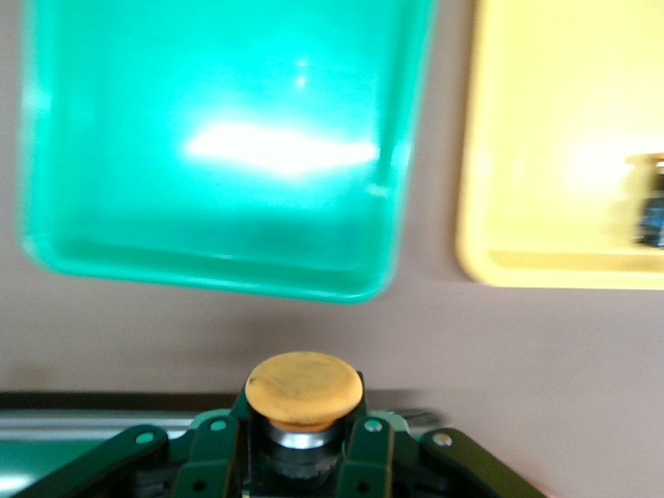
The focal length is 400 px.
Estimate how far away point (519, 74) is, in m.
0.312
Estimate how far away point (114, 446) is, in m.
0.106
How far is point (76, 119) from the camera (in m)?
0.277
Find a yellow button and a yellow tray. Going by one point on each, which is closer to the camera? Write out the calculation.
Yellow button: pixel (303, 389), depth ~ 12.4 cm
Yellow tray: pixel (565, 135), depth ~ 32.5 cm
Compare the depths: 12.4 < 32.5
Answer: yellow button
